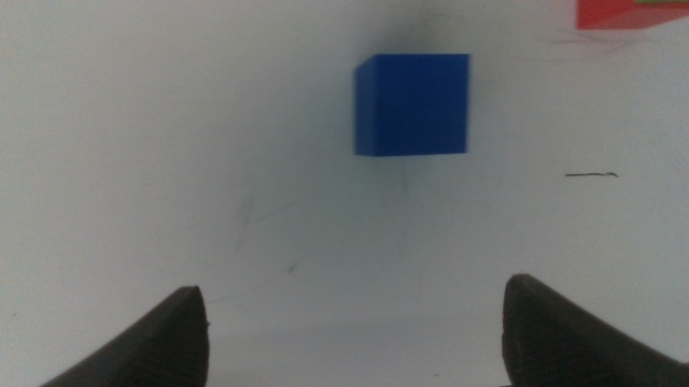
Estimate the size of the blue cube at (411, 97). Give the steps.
True size: about 4.9 cm
Endpoints: (411, 54), (411, 155)
Size in the image = 155 - 54 = 101 px
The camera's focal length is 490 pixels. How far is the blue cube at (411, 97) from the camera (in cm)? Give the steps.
Distance from the camera = focal length * true size / size in the image = 490 * 4.9 / 101 = 23.8 cm
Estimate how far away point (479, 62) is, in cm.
29.9
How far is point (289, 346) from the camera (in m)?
0.300
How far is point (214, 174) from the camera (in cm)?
28.3
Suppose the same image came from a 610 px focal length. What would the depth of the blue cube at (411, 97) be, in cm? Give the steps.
Distance from the camera = focal length * true size / size in the image = 610 * 4.9 / 101 = 29.6 cm
